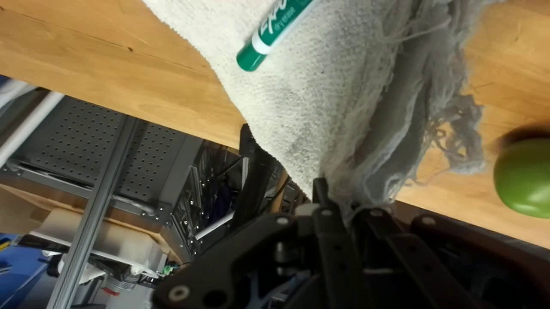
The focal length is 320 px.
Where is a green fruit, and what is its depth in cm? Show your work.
Position in the image: (524, 176)
Edges: (521, 140), (521, 213)
Size in pixels = 213 - 140 = 73 px
Real size: about 6.0 cm
Distance from the camera = focal length * real size / size in pixels = 320 * 6.0 / 73 = 26.3 cm
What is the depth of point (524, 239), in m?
0.44
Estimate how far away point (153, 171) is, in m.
1.04
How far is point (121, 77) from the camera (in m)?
0.37
